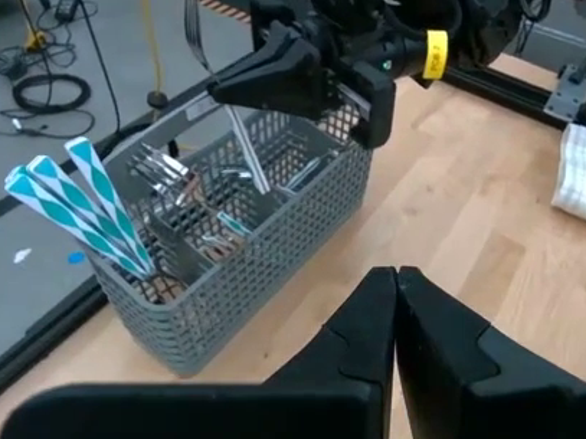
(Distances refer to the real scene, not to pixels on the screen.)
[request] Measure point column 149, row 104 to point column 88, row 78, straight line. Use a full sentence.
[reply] The direct distance between point column 149, row 104 and point column 88, row 78 works out to 363 millimetres.
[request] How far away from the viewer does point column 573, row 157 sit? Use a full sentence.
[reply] The camera sees point column 573, row 157 at a depth of 628 millimetres.
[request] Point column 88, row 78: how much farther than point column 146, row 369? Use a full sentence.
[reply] The extra depth of point column 88, row 78 over point column 146, row 369 is 1793 millimetres.
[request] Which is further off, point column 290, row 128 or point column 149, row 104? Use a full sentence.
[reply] Of point column 290, row 128 and point column 149, row 104, the more remote from the camera is point column 149, row 104.
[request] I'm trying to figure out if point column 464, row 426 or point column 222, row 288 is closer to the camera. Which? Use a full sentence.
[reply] Out of point column 464, row 426 and point column 222, row 288, closest to the camera is point column 464, row 426.
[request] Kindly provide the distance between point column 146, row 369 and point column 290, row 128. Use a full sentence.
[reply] Point column 146, row 369 and point column 290, row 128 are 282 millimetres apart.
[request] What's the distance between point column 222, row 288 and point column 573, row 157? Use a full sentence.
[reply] The straight-line distance between point column 222, row 288 and point column 573, row 157 is 537 millimetres.
